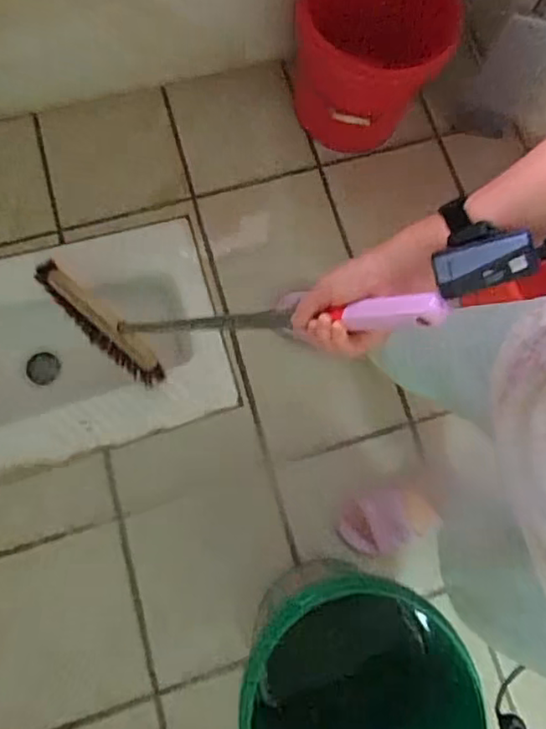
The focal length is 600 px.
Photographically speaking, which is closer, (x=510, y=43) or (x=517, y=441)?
(x=517, y=441)

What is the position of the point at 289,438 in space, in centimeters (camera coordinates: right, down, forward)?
(3.1, 13.0, 125.4)

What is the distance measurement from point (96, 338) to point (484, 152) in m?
0.990

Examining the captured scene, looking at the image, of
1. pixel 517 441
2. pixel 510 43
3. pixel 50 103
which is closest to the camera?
pixel 517 441

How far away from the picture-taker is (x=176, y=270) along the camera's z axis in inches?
52.28

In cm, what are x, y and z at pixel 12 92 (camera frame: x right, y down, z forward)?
(-58.8, -61.5, 125.1)

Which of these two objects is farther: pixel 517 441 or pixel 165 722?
pixel 165 722

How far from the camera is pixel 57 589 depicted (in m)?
1.237

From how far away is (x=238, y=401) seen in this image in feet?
4.183

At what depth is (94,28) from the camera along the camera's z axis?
1164mm

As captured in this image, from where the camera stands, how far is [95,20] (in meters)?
1.144

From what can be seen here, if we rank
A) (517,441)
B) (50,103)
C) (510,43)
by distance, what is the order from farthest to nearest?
(50,103) > (510,43) > (517,441)

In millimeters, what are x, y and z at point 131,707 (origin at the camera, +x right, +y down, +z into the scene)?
(-256, 591, 1224)

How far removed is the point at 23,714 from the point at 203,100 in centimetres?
127.3

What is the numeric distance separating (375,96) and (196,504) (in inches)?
34.92

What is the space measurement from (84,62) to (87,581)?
107.6 centimetres

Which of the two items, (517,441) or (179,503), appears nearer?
(517,441)

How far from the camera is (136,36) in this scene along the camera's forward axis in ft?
3.947

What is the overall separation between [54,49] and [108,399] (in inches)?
29.68

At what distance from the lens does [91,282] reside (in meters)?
1.289

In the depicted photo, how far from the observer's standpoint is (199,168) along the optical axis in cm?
131.2

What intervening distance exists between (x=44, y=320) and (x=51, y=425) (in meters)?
0.295

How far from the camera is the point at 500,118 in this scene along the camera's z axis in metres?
1.311
